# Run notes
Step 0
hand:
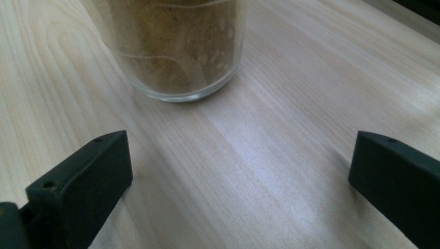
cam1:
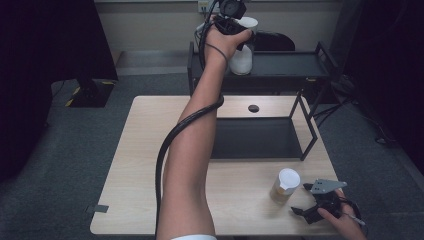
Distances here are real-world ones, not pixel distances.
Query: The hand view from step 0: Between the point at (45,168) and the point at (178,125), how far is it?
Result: 8.1 centimetres.
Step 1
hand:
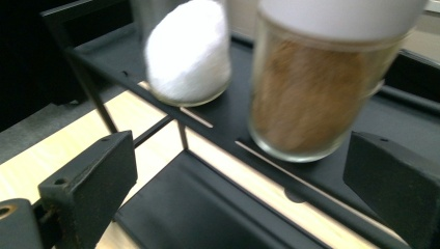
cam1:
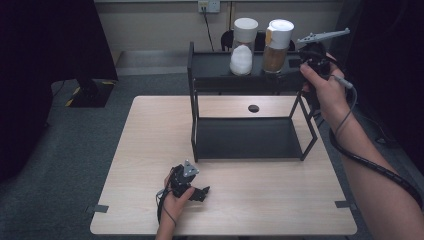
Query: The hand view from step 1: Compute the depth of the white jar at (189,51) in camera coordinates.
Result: 16.5 centimetres.
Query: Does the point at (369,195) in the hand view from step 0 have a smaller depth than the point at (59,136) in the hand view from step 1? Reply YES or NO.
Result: YES.
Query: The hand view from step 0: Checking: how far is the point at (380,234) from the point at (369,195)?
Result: 4.1 centimetres.
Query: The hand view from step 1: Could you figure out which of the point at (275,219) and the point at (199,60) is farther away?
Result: The point at (275,219).
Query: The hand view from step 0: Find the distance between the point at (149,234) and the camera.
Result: 11.3 centimetres.
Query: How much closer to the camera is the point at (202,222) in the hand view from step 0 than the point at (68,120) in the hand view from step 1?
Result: 111.2 centimetres.
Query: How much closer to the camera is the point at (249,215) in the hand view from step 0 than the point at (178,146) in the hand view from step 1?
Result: 40.7 centimetres.
